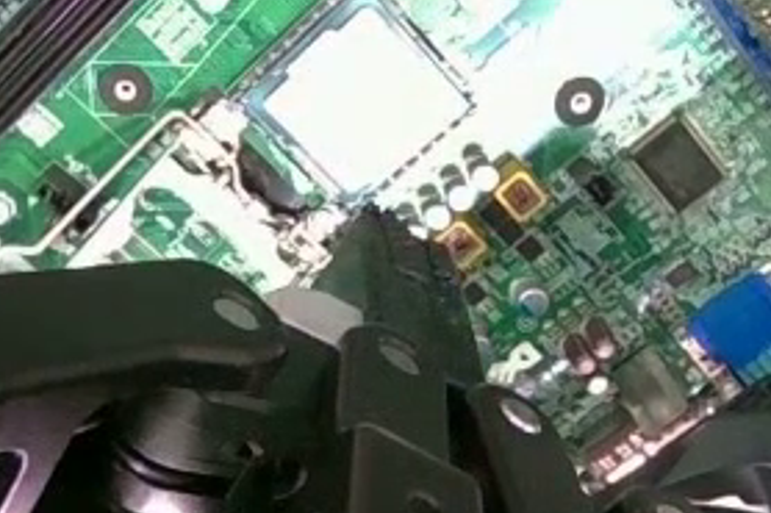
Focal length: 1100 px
How wide does the cpu measure? Roughly is fine.
=> 4 cm
Along the viewing direction, how far away is the cpu? Roughly is fine.
=> 25 cm
